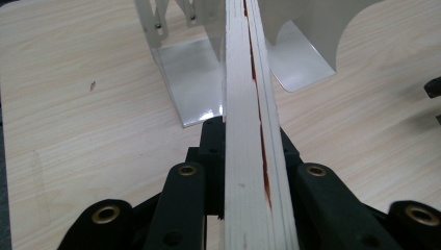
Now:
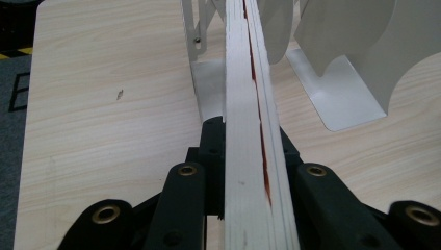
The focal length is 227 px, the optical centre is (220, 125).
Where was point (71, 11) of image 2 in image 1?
[31, 15]
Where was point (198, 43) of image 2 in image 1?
[159, 28]
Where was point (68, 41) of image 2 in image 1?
[32, 43]
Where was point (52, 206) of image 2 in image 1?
[42, 193]
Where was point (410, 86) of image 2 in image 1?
[354, 46]
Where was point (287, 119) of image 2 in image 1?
hidden
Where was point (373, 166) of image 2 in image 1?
[328, 116]
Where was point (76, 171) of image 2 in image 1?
[60, 159]
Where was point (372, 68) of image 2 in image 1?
[318, 32]
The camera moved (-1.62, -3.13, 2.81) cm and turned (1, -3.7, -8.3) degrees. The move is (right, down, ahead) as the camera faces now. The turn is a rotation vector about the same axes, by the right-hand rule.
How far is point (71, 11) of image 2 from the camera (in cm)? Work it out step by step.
Same point in image 1: (31, 15)
Lens distortion: small
Without the rotation = (31, 15) rotated by (-1, 3.7, 8.3) degrees = (72, 1)
Parallax in y = 1 − 11 = -10 px
Pixels from centre = 1 − 125 = -124 px
Depth = (focal length × move down − pixels from centre × move ahead) ÷ parallax = (227 × (-3.13) − (-124) × 2.81) ÷ (-10) = (-710.51 − (-348.44)) ÷ (-10) = -362.07 ÷ (-10) = 36.2 cm
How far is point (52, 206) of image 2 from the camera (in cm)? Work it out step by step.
Same point in image 1: (42, 193)
Lens distortion: small
Without the rotation = (42, 193) rotated by (-1, 3.7, 8.3) degrees = (56, 170)
Parallax in y = 170 − 206 = -36 px
Pixels from centre = 170 − 125 = 45 px
Depth = (focal length × move down − pixels from centre × move ahead) ÷ parallax = (227 × (-3.13) − 45 × 2.81) ÷ (-36) = (-710.51 − 126.45) ÷ (-36) = -836.96 ÷ (-36) = 23.2 cm
